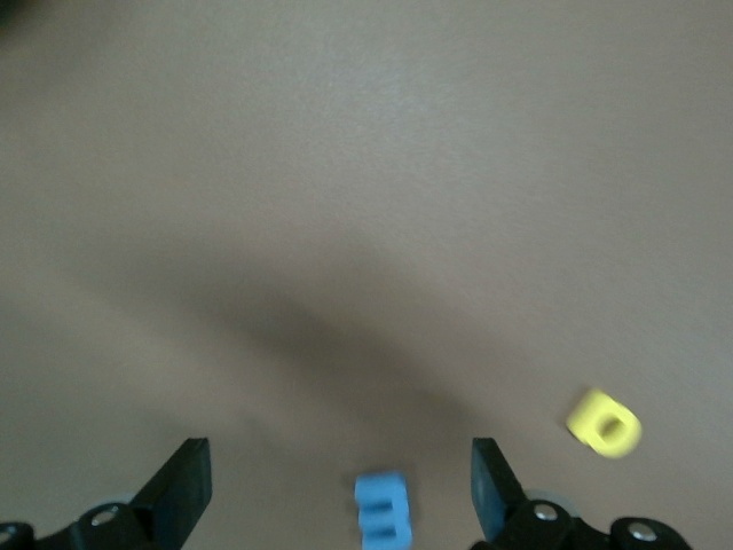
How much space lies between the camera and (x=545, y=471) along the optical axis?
206 millimetres

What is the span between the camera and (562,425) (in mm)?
203

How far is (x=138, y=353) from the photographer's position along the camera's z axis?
195 millimetres

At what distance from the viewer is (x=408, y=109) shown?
0.181m

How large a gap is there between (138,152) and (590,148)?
0.617ft

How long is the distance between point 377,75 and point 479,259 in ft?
0.285

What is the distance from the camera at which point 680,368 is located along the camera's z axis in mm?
200

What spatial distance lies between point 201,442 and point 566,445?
6.30 inches

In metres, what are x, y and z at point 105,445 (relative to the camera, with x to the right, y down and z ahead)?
(-0.121, 0.076, 0.201)

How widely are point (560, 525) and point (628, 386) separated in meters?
0.126

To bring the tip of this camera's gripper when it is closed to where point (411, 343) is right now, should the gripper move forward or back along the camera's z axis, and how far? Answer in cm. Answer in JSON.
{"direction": "forward", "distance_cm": 3.2}

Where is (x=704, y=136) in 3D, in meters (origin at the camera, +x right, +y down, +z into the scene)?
(0.140, -0.060, 0.184)

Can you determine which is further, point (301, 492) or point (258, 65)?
point (301, 492)

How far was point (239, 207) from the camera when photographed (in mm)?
186

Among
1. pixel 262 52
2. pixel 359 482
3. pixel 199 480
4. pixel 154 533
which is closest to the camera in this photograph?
pixel 154 533

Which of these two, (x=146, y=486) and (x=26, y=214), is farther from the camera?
(x=26, y=214)

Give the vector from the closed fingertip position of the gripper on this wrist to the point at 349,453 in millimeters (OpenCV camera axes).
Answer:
(1, 17, 39)

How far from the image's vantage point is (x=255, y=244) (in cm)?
18.9

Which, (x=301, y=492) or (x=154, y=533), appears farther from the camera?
(x=301, y=492)

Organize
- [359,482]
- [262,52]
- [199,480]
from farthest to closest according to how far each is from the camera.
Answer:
1. [359,482]
2. [262,52]
3. [199,480]

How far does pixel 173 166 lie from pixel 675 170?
0.691 ft

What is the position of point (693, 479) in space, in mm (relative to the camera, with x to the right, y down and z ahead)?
(153, 94, 208)

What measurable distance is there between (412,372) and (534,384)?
0.182 feet

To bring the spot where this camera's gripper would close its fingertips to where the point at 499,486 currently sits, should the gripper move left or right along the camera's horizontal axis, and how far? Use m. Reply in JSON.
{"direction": "right", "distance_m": 0.045}

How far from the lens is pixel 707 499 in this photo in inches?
8.26

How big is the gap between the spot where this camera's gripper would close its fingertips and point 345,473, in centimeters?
4.9

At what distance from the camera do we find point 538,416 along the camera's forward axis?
0.663ft
